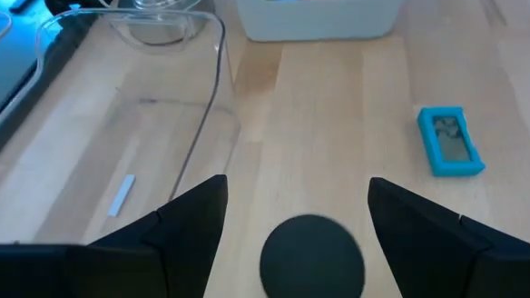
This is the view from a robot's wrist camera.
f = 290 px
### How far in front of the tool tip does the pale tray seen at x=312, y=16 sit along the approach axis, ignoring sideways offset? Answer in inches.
10.1 in

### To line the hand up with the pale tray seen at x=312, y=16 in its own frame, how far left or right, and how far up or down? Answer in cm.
3.7 cm right and 7.0 cm up

